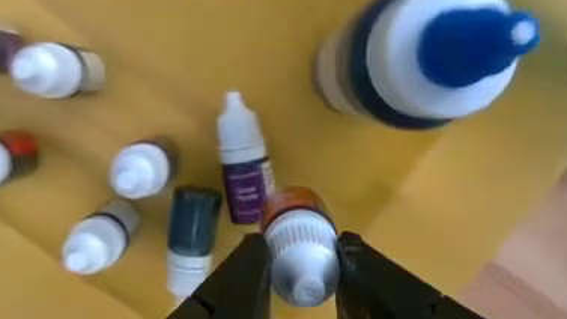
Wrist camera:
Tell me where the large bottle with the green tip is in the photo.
Its tip is blue, not green; it's at the upper right.
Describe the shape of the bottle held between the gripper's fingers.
Roughly cylindrical, with a tapered cap
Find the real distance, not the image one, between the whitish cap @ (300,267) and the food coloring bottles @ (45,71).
approx. 4.1 inches
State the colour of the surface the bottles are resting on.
Yellow-orange
